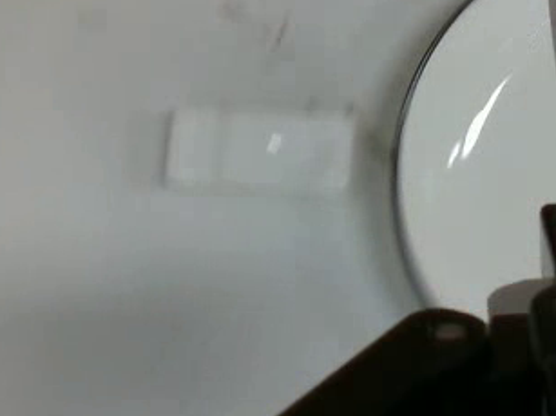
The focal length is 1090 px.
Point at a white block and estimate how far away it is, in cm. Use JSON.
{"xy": [225, 149], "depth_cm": 43.4}
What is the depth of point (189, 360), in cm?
43.8
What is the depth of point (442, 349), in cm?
13.9
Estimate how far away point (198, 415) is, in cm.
43.5
